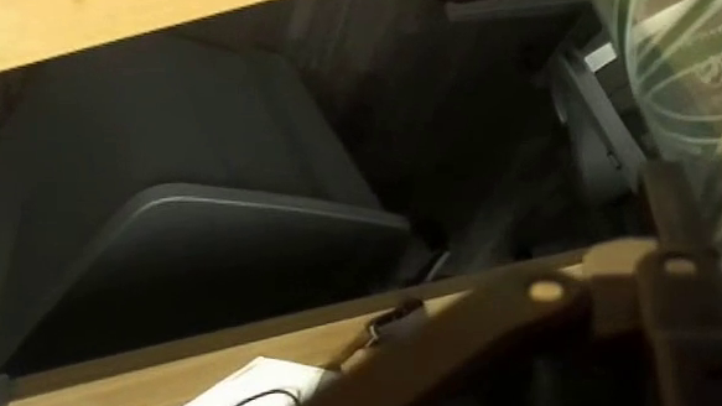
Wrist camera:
Q: Answer this for the image: the surface at <181, 322> closer to the camera than the surface at <500, 199>? (Y/N)
A: Y
Q: Work out how far the surface at <368, 126> is from the camera's viewpoint. Report lengths in m.
A: 1.86 m
Q: What distance separates the surface at <286, 72> from the camera? Report lengths in m.
A: 1.65 m
Q: what depth is the surface at <234, 109> at
Report lengths in m.
A: 1.49 m
Q: Find the depth of the surface at <526, 102>. Report lengths in m.
A: 1.98 m
